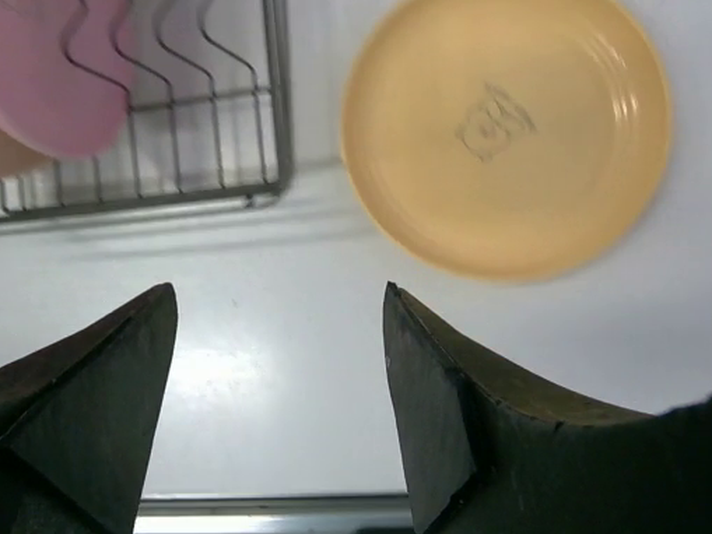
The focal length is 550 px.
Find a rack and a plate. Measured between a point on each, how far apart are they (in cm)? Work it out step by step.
Rack: at (206, 137), depth: about 38.8 cm
Plate: at (507, 109), depth: about 35.9 cm
Difference in the image plane: about 20.2 cm
Depth difference = 38.8 - 35.9 = 2.9 cm
Distance = sqrt(difference in the image plane^2 + depth difference^2) = sqrt(20.2^2 + 2.9^2) = 20.4 cm
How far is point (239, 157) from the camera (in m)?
0.385
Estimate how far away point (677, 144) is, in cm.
34.9
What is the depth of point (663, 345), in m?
0.352
